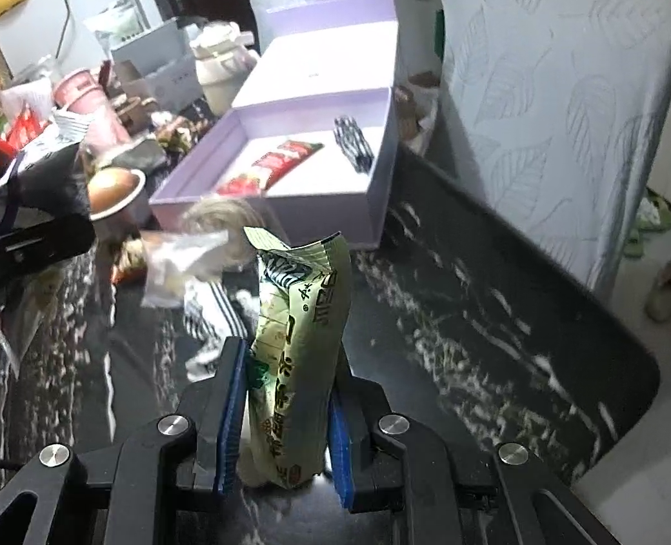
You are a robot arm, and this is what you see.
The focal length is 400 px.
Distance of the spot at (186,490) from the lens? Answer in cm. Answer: 6.6
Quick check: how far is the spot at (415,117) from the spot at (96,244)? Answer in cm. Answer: 167.6
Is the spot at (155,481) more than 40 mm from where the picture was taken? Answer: Yes.
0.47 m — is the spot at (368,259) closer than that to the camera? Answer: Yes.
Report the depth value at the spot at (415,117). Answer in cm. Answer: 178.7
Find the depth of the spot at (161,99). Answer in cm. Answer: 68.2
